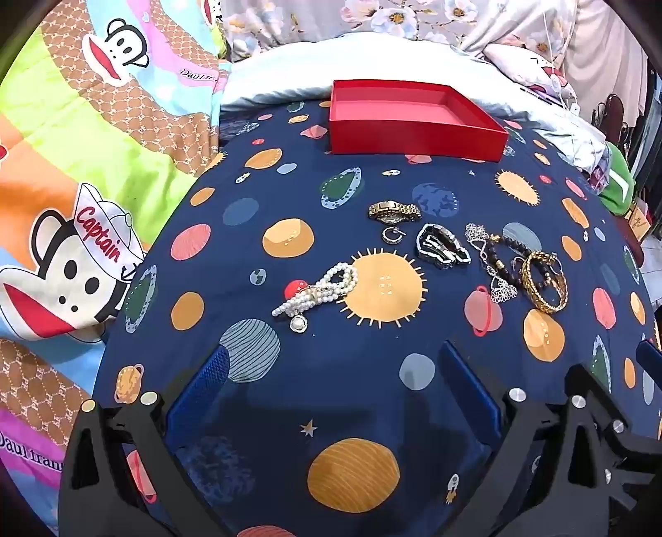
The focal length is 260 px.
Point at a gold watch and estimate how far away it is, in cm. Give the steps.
Location: (389, 211)
Edge pixels: (368, 209), (421, 217)
Size in pixels = √((421 − 368)² + (217 − 209)²) = 54 px
True size ≈ 5.0 cm
Depth = focal length × true size / size in pixels = 260 × 5.0 / 54 = 24.1 cm
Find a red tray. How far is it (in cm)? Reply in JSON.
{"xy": [368, 129], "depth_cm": 26.8}
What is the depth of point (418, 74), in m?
0.476
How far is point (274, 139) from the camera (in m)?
0.349
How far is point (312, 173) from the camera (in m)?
0.281
